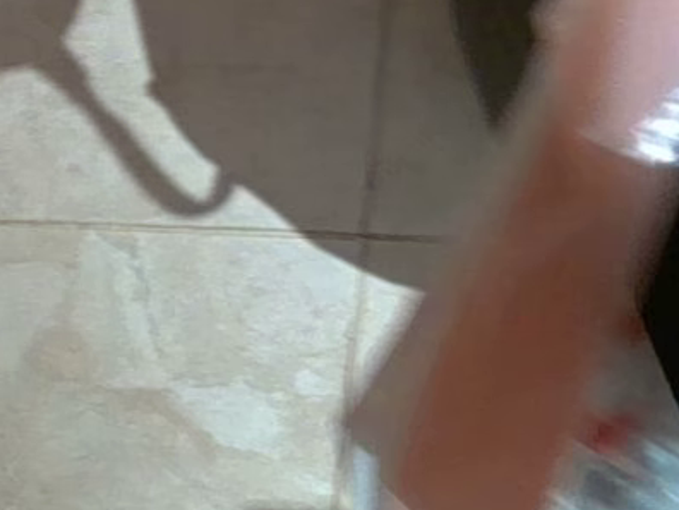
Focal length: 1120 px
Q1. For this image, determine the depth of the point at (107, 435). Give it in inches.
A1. 20 in.

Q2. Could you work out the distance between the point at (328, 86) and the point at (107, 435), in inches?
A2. 7 in.

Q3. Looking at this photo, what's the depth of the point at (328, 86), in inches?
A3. 18 in.

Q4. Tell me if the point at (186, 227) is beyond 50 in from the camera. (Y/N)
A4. N.

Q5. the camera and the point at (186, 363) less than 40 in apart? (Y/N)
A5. Y.

